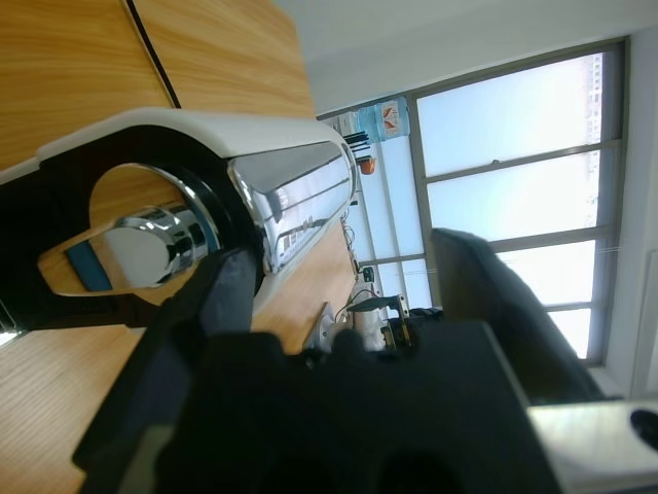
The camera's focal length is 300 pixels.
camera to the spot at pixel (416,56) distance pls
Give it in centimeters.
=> About 210.0 cm from the camera.
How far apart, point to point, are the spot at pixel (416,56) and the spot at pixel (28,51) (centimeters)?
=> The distance is about 241.3 cm.
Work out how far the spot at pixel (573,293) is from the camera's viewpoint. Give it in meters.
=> Somewhere near 2.630 m.
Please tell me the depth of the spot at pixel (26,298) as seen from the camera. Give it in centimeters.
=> I'd say 18.0 cm.
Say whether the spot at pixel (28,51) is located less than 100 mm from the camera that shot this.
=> No.
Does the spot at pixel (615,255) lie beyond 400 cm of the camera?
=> No.
